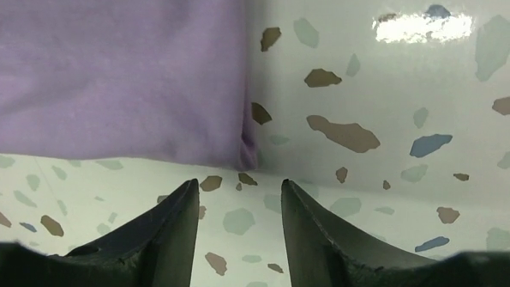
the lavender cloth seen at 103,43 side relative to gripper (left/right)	left
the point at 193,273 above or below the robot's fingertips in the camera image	below
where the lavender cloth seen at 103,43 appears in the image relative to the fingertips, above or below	above
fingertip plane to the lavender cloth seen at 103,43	3.0 cm
